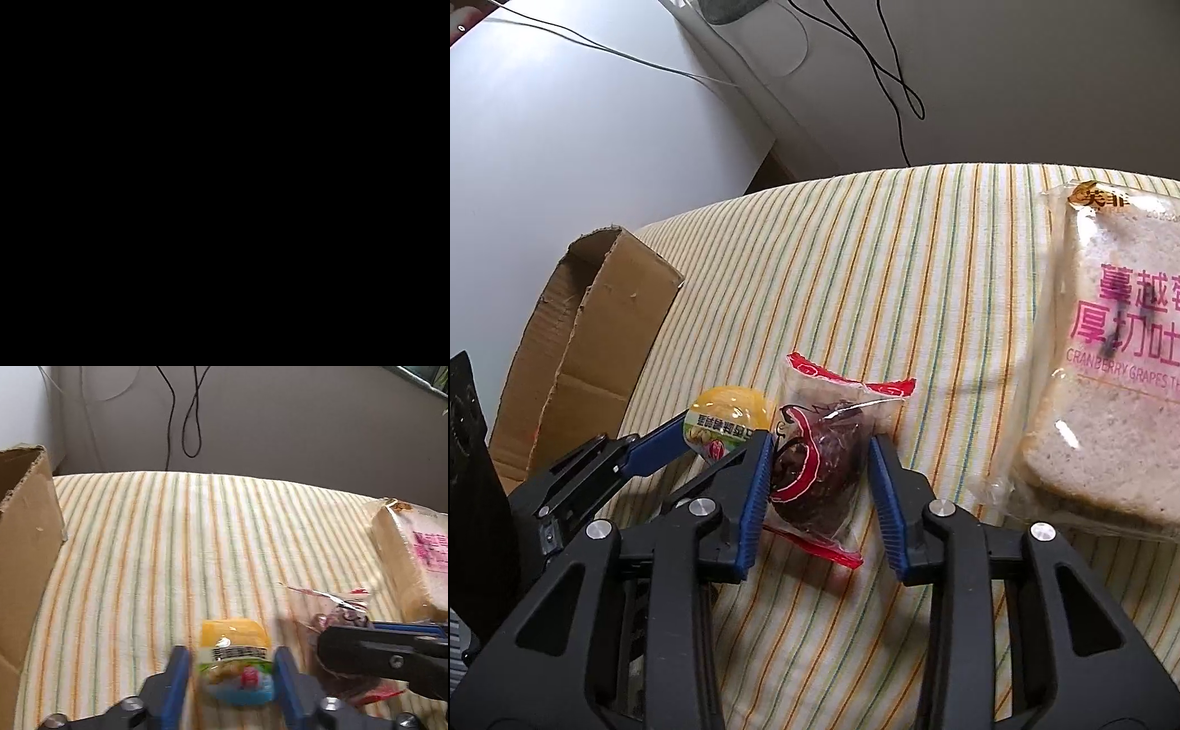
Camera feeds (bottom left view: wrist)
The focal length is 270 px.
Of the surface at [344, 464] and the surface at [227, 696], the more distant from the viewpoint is the surface at [344, 464].
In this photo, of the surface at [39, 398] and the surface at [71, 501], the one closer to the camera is the surface at [71, 501].
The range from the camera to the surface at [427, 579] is 13.9 cm.
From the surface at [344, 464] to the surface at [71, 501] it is 58.0 cm.
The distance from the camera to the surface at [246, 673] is 9.6 cm.
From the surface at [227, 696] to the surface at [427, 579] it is 14.8 cm.
